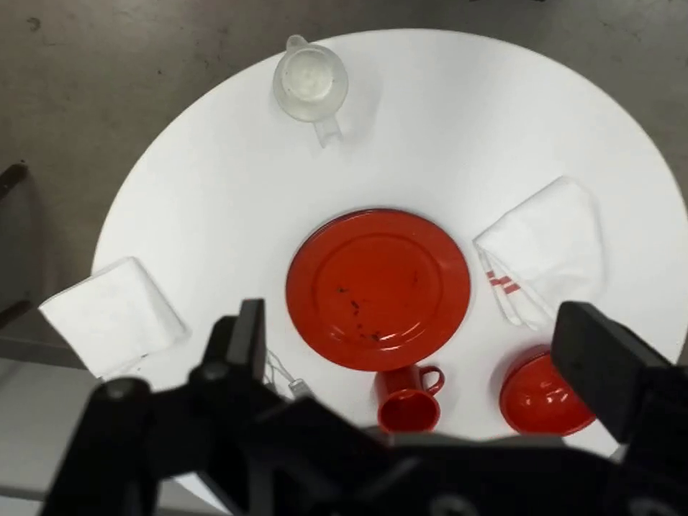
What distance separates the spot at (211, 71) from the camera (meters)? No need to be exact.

Somewhere near 1.43 m.

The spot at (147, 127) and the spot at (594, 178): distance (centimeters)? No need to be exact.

120 cm

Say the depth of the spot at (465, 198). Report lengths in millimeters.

Somewhere near 738 mm.

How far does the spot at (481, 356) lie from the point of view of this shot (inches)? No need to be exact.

It's about 33 in away.

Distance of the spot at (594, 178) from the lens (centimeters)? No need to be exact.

It's about 73 cm away.

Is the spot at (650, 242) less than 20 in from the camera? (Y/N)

N.

